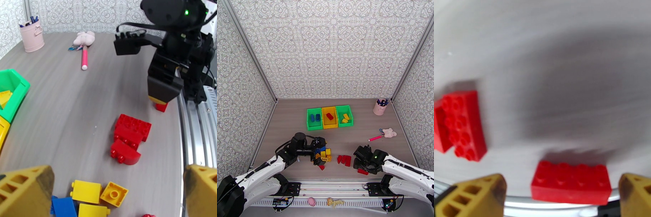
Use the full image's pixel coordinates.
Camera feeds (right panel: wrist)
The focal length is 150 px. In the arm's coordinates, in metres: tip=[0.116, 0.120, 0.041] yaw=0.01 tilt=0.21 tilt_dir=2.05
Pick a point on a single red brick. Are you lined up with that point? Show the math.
Single red brick: pixel (571, 182)
Going straight down, the gripper lands at: (571, 156)
Offset right in the picture ≈ 0.001 m
Offset up in the picture ≈ -0.006 m
Picture right, in the arm's axes = (cos(yaw), sin(yaw)) = (cos(0.01), sin(0.01)) = (1.000, 0.010)
Picture up, in the arm's axes = (-sin(yaw), cos(yaw)) = (-0.010, 1.000)
Move = offset right × picture right + offset up × picture up = 0.001 × (1.000, 0.010) + (-0.006) × (-0.010, 1.000) = (0.001, -0.006) m
Target = tip + move = (0.116, 0.120) + (0.001, -0.006) = (0.117, 0.114) m
Length of the move = √(0.001² + (-0.006)²) = 0.006 m
Lined up (within 0.02 m)? 0.006 < 0.02, so yes
